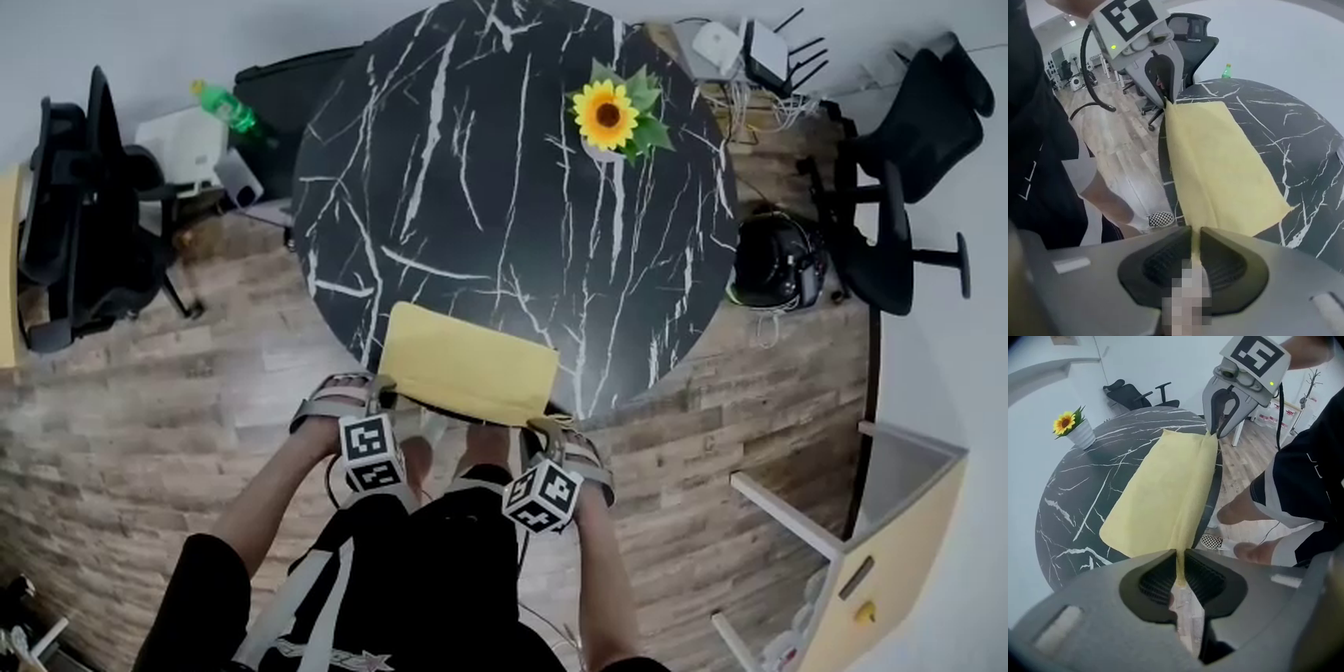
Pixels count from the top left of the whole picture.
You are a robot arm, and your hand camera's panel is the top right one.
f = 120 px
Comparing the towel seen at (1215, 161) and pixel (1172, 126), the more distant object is pixel (1172, 126).
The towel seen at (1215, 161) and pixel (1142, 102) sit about 189.0 centimeters from each other.
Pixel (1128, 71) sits 14.6 centimeters from the camera.
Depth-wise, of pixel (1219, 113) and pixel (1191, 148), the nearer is pixel (1191, 148).
